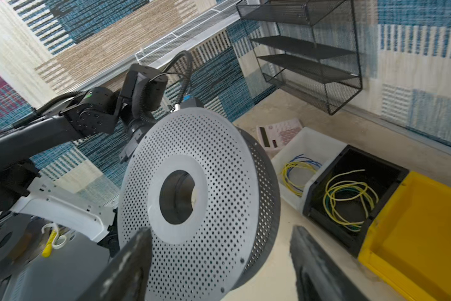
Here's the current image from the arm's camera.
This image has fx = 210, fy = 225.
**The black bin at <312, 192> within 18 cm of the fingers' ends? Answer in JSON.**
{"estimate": false}

